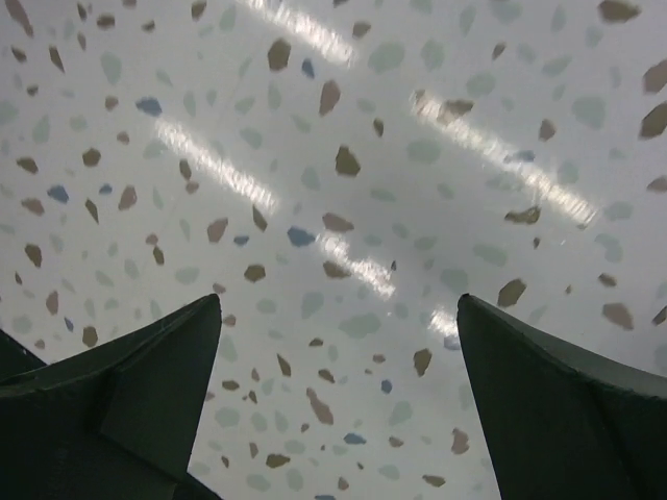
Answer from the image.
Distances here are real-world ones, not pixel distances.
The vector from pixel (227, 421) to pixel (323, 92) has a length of 25 centimetres.
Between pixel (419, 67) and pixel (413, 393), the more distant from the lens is pixel (413, 393).
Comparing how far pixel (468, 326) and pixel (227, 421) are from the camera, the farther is pixel (227, 421).
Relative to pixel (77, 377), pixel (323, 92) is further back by 17 centimetres.
